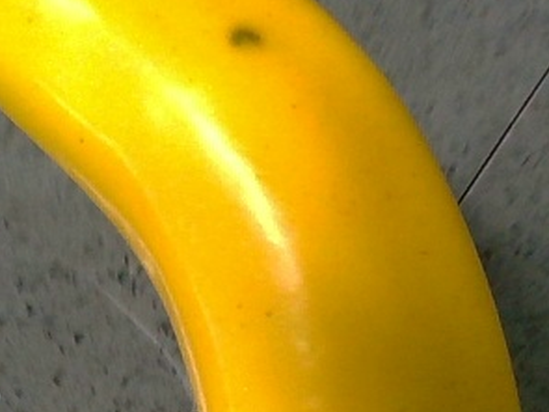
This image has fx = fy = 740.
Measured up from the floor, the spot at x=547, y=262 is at 0.0 centimetres.
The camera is 15.0 centimetres above the floor.
